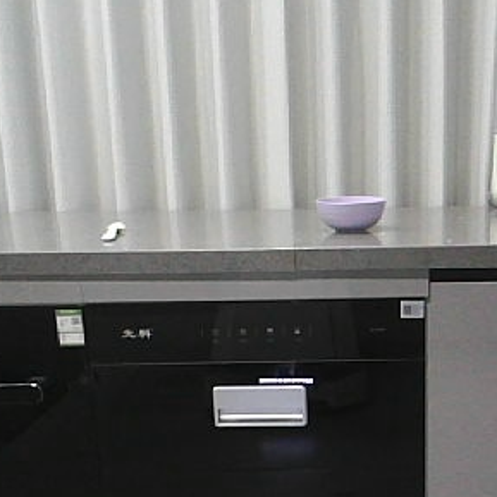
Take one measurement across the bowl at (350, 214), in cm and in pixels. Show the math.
True size ≈ 11.2 cm
Edge pixels: (319, 214), (380, 214)
Size in the image = 380 - 319 = 61 px
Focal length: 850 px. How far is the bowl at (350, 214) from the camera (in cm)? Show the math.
Distance from the camera = focal length · true size / size in the image = 850 · 11.2 / 61 = 156.1 cm
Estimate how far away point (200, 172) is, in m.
2.03
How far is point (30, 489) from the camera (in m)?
1.54
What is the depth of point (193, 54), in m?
1.96
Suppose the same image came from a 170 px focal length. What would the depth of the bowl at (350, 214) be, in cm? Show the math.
Distance from the camera = focal length · true size / size in the image = 170 · 11.2 / 61 = 31.2 cm
